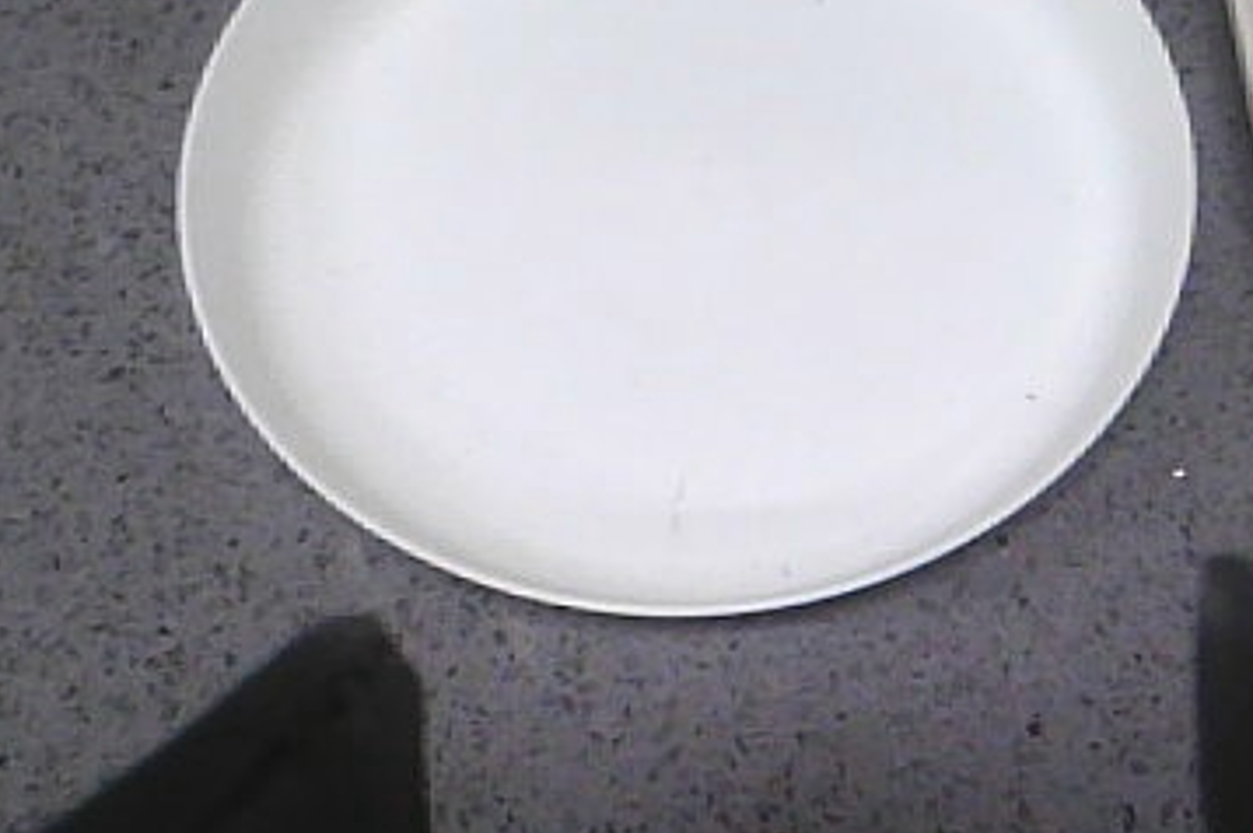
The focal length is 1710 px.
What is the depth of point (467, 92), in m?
0.345
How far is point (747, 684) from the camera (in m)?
0.284
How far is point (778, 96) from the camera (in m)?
0.346
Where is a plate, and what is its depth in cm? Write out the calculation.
Location: (687, 194)
Opposite edges: (180, 199), (1191, 199)
Apparent size = 1191 - 180 = 1011 px
Real size ≈ 18.3 cm
Depth = focal length * real size / apparent size = 1710 * 18.3 / 1011 = 31.0 cm
